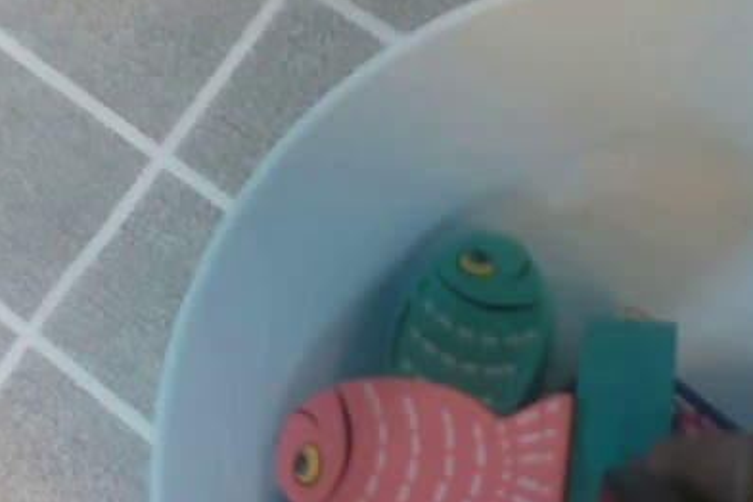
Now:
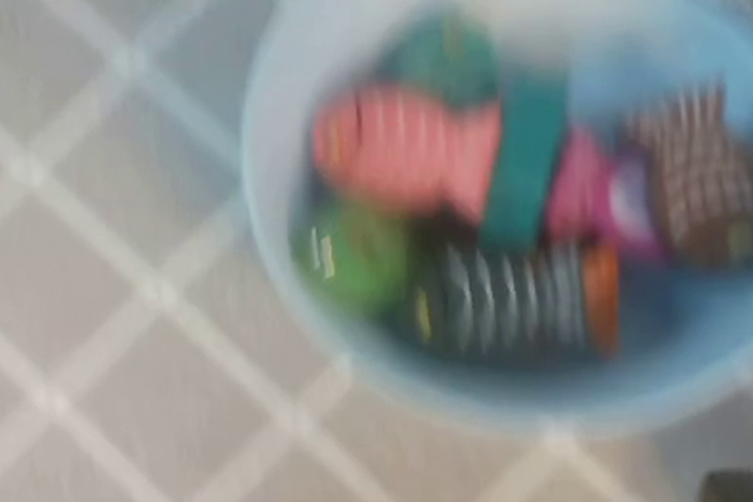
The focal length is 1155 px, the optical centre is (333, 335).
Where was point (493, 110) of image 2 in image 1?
[556, 393]
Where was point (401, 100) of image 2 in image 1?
[406, 395]
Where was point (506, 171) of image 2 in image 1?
[592, 494]
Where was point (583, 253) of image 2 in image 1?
out of view
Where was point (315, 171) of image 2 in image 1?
out of view
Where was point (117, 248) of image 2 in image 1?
out of view
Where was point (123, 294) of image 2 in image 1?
out of view
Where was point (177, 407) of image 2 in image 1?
out of view
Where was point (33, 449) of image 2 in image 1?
out of view
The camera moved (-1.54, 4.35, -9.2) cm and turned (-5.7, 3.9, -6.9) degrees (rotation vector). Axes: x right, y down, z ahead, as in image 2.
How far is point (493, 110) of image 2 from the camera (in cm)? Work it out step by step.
Match in image 1: (556, 393)
Lens distortion: small
Without the rotation = (556, 393) rotated by (5.7, -3.9, 6.9) degrees = (474, 300)
Disparity in y = 300 − 110 = 190 px
Pixels from centre = 300 − 335 = -35 px
Depth = (focal length × move down − pixels from centre × move ahead) / disparity = (1155 × 4.35 − (-35) × (-9.2)) / 190 = (5024.25 − 322) / 190 = 4702.25 / 190 = 24.7 cm
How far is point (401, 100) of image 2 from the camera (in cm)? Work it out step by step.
Match in image 1: (406, 395)
Lens distortion: small
Without the rotation = (406, 395) rotated by (5.7, -3.9, 6.9) degrees = (327, 284)
Disparity in y = 284 − 100 = 184 px
Pixels from centre = 284 − 335 = -51 px
Depth = (focal length × move down − pixels from centre × move ahead) / disparity = (1155 × 4.35 − (-51) × (-9.2)) / 184 = (5024.25 − 469.2) / 184 = 4555.05 / 184 = 24.8 cm
